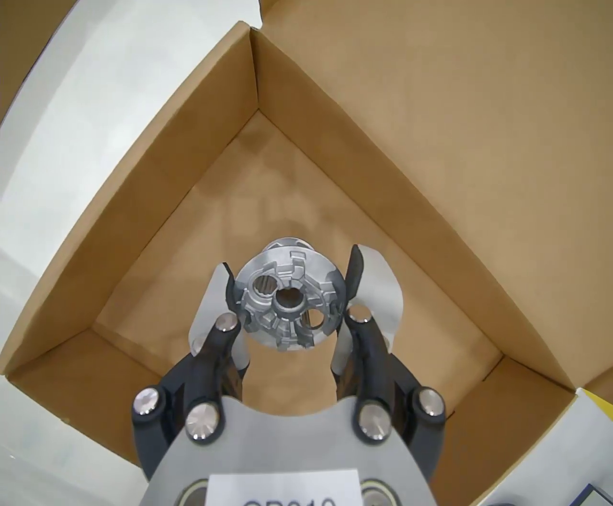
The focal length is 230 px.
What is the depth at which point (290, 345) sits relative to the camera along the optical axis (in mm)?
113

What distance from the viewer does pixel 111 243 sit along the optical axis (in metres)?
0.12

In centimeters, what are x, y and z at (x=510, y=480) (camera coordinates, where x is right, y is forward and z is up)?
(25.9, 24.3, -27.9)

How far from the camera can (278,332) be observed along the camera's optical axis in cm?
11.2

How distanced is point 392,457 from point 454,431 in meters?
0.24

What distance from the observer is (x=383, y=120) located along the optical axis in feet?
0.37

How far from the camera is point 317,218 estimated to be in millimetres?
181

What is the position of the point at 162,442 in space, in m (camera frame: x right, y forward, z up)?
(-0.036, 0.058, -0.050)

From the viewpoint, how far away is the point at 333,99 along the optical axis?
10.7cm

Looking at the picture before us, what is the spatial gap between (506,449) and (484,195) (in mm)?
210

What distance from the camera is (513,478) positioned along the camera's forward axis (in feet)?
0.80

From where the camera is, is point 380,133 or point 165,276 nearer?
point 380,133

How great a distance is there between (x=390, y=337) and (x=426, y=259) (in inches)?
4.60

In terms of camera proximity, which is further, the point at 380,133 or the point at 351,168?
the point at 351,168

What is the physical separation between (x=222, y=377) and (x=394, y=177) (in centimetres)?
12.2

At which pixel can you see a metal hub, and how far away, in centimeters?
(289,300), 11.3 centimeters

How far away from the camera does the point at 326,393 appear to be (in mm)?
203

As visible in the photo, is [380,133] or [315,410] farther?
[315,410]
